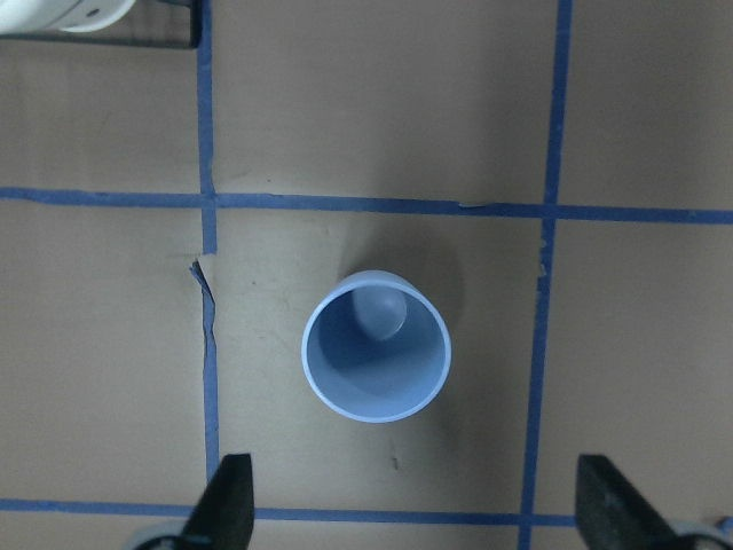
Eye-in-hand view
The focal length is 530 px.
What is the depth value of the spot at (598, 288)?
Options: 0.254 meters | 0.110 meters | 0.385 meters | 0.167 meters
Answer:
0.385 meters
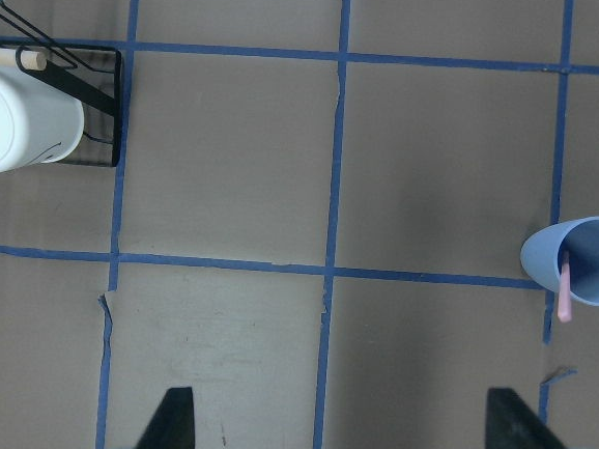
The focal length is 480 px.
What is the depth value of the spot at (405, 114)?
Options: 2.445 meters | 0.248 meters | 0.531 meters | 1.140 meters
Answer:
0.531 meters
